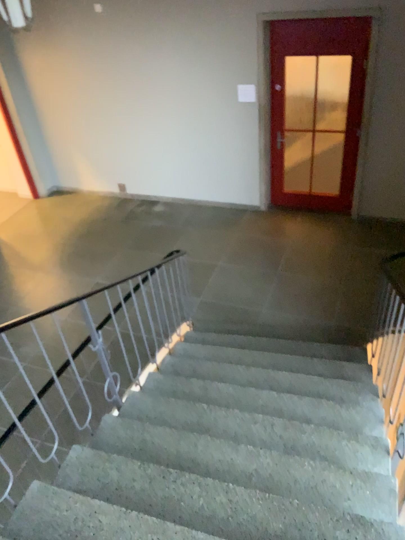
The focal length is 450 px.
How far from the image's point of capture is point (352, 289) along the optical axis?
4848 millimetres

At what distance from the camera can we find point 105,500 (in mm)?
2131

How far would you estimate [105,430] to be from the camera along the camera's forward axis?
8.54 feet

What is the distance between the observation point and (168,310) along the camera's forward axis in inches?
164

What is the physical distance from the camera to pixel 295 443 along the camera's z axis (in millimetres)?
2559

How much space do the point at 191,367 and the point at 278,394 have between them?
76cm

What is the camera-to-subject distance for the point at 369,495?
2.14 metres

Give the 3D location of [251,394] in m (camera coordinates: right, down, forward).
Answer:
(0.34, 0.89, 3.10)

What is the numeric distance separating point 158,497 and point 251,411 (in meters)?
0.95

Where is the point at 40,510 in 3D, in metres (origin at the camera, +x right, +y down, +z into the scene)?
(-0.69, 1.05, 1.94)

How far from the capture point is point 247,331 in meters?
4.38

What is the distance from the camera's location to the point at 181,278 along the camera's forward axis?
4355 mm

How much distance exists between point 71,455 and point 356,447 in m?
1.54

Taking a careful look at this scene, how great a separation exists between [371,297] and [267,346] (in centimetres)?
126

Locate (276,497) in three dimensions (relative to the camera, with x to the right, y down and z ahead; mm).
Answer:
(347, 1084, 2098)

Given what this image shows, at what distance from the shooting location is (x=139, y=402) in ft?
9.63

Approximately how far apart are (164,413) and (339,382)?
131 centimetres
